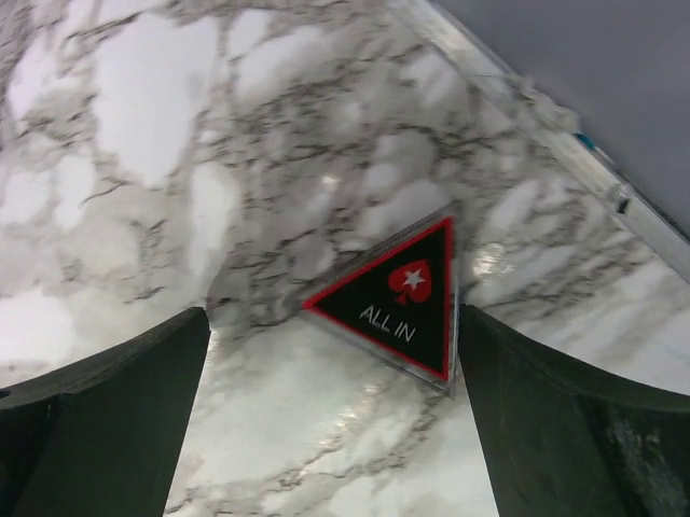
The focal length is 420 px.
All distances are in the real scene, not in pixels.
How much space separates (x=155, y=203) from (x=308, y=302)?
6.4cm

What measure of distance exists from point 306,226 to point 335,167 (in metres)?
0.02

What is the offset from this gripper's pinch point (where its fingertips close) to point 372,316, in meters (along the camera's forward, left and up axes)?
(0.001, -0.015, 0.000)

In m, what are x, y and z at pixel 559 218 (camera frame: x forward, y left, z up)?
(0.142, -0.071, 0.014)

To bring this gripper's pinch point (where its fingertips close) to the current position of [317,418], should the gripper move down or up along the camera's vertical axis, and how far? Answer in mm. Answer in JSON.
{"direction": "down", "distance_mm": 42}

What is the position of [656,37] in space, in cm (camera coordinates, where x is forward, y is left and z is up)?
(13.7, -10.1, 7.3)

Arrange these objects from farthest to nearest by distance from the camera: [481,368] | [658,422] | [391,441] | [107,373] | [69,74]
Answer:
[391,441] → [69,74] → [481,368] → [107,373] → [658,422]

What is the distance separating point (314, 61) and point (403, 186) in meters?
0.05

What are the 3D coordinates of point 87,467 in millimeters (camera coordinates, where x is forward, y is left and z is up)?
(79, 49, -39)

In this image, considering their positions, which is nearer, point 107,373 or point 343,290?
point 107,373

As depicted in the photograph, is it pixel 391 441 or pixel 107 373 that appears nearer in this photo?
pixel 107 373

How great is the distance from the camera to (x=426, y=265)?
14.5 centimetres

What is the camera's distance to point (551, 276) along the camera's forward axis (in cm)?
14.7

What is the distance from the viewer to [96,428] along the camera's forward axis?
0.08 m

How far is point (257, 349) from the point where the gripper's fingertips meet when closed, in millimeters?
32

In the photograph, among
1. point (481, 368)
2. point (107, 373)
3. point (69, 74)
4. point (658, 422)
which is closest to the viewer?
point (658, 422)

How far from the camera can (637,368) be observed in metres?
0.15

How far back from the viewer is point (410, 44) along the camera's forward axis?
0.13 metres

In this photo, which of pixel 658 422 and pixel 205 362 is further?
pixel 205 362

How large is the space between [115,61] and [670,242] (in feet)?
0.77

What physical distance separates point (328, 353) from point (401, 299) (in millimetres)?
35

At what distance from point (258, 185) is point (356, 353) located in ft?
0.23

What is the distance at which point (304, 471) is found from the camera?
169 millimetres

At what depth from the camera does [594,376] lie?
0.274ft

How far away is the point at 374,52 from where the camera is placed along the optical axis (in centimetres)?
13.3

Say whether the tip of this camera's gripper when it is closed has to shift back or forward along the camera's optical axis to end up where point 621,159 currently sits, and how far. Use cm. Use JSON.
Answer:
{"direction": "forward", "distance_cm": 3.4}

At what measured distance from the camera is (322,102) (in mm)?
137
